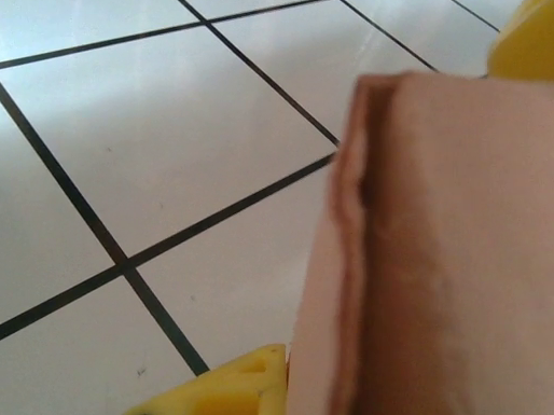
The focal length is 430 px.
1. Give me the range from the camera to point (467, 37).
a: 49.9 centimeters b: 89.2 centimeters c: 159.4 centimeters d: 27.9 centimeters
d
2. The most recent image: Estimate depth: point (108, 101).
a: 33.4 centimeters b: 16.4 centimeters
b
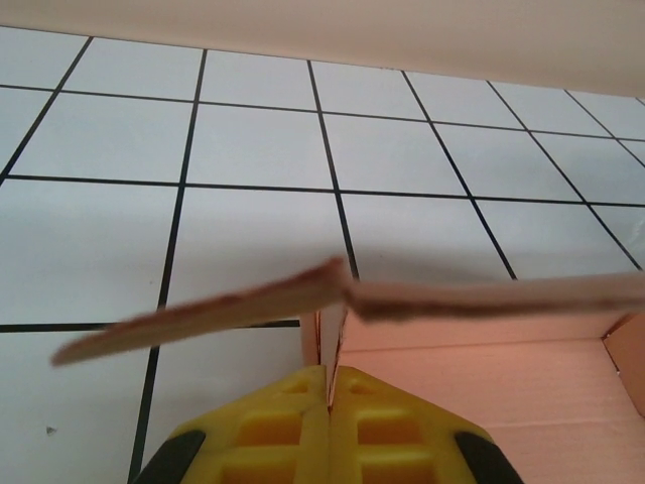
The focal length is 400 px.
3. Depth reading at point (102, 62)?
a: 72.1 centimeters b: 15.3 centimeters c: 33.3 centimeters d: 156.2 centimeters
c
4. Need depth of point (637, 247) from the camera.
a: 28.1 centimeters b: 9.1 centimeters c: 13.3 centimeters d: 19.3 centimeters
a
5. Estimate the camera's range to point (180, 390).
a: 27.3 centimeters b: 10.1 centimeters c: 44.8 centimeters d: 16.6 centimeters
d
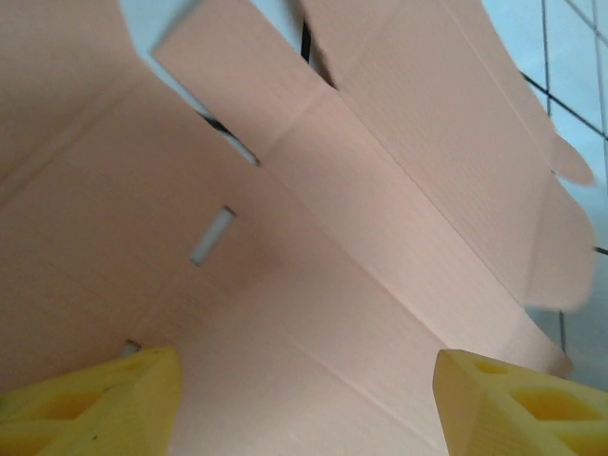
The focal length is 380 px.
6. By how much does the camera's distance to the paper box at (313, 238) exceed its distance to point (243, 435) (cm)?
2.3 centimeters
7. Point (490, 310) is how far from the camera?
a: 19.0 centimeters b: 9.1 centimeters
a
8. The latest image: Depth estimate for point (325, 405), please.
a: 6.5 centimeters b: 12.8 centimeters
b
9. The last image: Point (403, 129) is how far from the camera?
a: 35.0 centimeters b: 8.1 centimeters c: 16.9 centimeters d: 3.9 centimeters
c
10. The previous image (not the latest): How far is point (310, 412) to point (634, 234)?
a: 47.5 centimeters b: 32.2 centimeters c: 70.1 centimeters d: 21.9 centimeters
b
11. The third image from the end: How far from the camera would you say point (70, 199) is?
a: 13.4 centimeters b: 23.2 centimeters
a
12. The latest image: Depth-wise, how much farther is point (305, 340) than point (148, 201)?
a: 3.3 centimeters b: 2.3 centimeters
b
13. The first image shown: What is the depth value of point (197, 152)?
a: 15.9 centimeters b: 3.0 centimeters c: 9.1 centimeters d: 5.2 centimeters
a
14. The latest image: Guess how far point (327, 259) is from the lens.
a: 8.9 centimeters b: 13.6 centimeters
b
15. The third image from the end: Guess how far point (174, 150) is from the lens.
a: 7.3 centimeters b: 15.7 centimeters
b
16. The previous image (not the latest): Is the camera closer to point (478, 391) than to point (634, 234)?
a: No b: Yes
b
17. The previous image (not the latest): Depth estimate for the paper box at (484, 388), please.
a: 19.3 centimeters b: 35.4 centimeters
a
